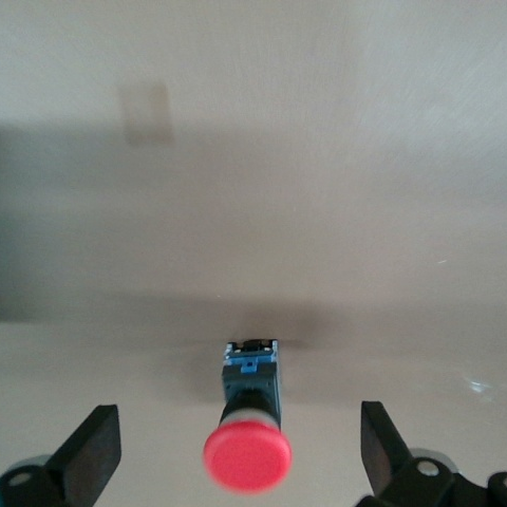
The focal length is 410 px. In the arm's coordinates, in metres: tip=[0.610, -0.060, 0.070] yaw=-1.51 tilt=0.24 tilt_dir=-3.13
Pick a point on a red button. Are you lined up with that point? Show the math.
Red button: pixel (247, 454)
Going straight down, the gripper lands at: (252, 317)
Offset right in the image ≈ 0.000 m
Offset up in the image ≈ -0.030 m
Image right, in the arm's axes = (cos(yaw), sin(yaw)) = (cos(-1.51), sin(-1.51)) = (0.061, -0.998)
Image up, in the arm's axes = (-sin(yaw), cos(yaw)) = (0.998, 0.061)
Move = offset right · image right + offset up · image up = 0.000 · (0.061, -0.998) + (-0.030) · (0.998, 0.061) = (-0.030, -0.002) m
Goal = tip + move = (0.610, -0.060) + (-0.030, -0.002) = (0.580, -0.062) m
Distance to move = √((-0.030)² + (-0.002)²) = 0.030 m
Lined up (within 0.02 m)? 0.030 ≥ 0.02, so no
